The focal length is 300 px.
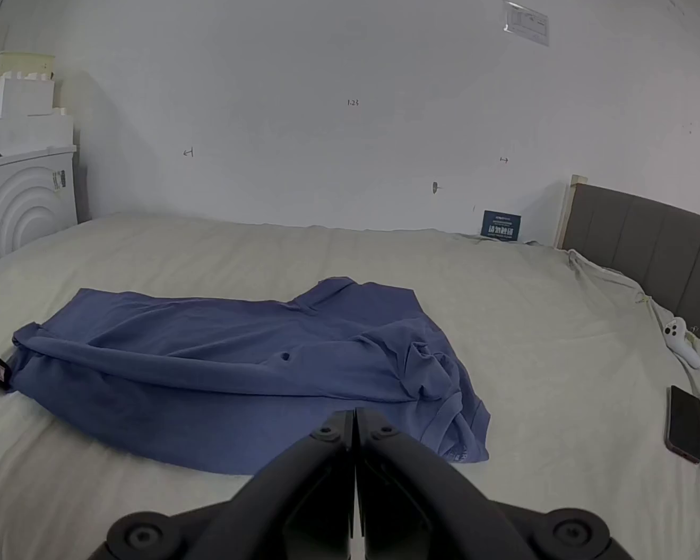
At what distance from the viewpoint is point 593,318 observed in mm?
493

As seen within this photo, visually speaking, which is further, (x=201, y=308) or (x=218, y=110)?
(x=218, y=110)

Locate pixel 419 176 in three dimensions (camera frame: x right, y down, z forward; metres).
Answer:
(0.258, -0.387, 1.066)

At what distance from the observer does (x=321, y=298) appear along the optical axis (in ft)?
1.482

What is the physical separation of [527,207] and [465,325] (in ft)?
3.009

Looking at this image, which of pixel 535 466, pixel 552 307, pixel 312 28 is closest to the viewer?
pixel 535 466

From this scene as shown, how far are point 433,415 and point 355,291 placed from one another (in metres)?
0.243

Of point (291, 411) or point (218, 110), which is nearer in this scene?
point (291, 411)

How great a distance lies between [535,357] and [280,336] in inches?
14.67

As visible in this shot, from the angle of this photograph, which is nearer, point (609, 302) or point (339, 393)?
point (339, 393)

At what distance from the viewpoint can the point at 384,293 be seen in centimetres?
49.4

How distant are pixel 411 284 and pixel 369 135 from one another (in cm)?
67.4

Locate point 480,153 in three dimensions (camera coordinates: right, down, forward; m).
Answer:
(0.498, -0.489, 1.024)

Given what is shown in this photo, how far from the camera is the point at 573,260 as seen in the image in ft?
2.680

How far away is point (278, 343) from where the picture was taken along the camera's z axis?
1.234 ft

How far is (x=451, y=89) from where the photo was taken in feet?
3.068

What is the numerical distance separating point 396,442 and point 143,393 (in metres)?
0.311

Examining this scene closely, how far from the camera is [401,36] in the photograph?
33.91 inches

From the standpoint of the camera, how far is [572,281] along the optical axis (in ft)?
2.211

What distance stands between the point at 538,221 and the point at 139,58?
1869mm

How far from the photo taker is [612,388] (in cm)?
31.3

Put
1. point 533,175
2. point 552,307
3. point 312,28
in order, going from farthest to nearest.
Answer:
1. point 533,175
2. point 312,28
3. point 552,307

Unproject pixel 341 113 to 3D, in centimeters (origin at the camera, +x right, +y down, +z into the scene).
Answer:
(-3.4, -59.9, 98.2)
